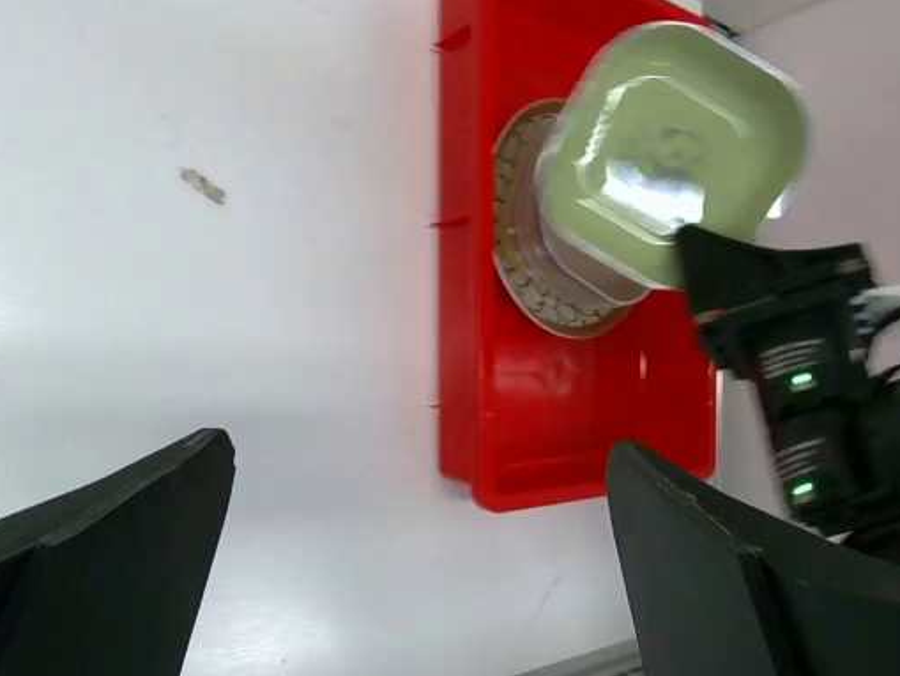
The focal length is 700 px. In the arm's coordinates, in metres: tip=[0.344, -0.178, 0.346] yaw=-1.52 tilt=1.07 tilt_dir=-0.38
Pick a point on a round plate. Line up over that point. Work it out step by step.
Round plate: pixel (513, 206)
Spot straight below the gripper: (99, 415)
Error right in the image ≈ 0.281 m
Error up in the image ≈ 0.163 m
Image right, in the arm's axes = (cos(yaw), sin(yaw)) = (cos(-1.52), sin(-1.52)) = (0.051, -0.999)
Image up, in the arm's axes = (-sin(yaw), cos(yaw)) = (0.999, 0.051)
Move = error right * image right + error up * image up = 0.281 * (0.051, -0.999) + 0.163 * (0.999, 0.051) = (0.177, -0.272) m
Goal = tip + move = (0.344, -0.178) + (0.177, -0.272) = (0.521, -0.450) m
Length of the move = sqrt(0.177^2 + (-0.272)^2) = 0.325 m
Lined up before the move (within 0.02 m)? 0.325 >= 0.02, so no
